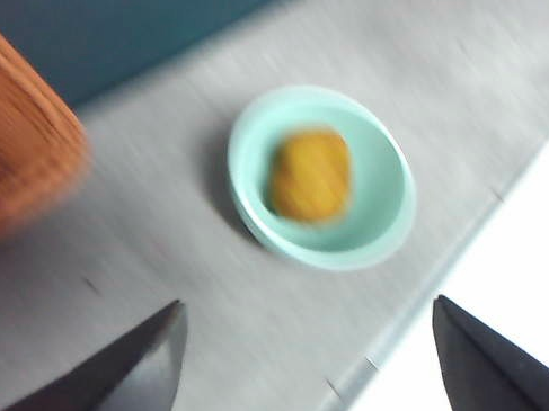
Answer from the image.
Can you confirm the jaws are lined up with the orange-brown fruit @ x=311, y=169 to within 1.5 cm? no
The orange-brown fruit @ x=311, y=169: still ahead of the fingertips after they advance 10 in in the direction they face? no
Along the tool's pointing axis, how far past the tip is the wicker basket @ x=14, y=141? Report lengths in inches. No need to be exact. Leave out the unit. 7
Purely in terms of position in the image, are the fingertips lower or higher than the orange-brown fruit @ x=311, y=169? lower
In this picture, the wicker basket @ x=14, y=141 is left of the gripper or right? left
